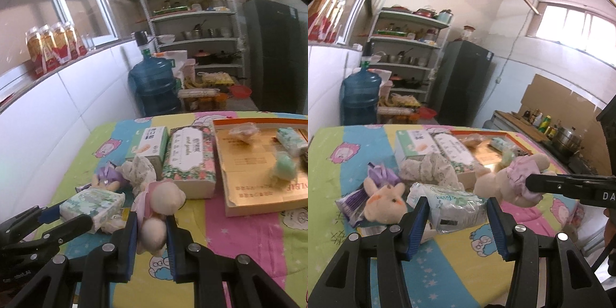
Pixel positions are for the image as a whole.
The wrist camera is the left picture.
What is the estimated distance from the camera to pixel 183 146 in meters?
0.281

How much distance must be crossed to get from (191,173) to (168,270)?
14.8 centimetres

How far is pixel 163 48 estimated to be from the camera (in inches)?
68.77

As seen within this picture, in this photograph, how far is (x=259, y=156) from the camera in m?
0.283

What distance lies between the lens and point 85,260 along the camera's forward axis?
65mm

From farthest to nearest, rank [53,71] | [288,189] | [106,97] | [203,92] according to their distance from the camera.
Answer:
[203,92]
[106,97]
[53,71]
[288,189]

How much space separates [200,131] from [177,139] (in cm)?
5.0

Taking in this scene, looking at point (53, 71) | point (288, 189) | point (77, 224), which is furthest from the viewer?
point (53, 71)

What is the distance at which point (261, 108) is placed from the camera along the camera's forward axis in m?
1.676

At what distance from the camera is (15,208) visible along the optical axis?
27.1cm

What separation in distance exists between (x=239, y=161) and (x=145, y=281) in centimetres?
27.1

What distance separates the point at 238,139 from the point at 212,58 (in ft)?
5.988

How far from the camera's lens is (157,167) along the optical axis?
290 mm

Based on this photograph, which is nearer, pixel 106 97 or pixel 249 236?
pixel 249 236

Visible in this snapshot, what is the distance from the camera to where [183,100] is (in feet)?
3.407

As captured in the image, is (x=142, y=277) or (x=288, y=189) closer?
(x=142, y=277)

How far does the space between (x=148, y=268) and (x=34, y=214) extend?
0.178m

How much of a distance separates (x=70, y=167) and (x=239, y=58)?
2064mm

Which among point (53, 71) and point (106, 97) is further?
point (106, 97)

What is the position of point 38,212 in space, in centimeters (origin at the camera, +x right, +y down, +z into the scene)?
(-14.7, 6.9, 16.0)

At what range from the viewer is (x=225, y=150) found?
1.061 feet

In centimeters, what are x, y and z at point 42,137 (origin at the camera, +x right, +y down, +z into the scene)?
(-31.4, -5.6, 38.1)

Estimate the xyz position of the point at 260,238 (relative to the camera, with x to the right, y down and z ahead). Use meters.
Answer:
(0.160, 0.120, 0.180)
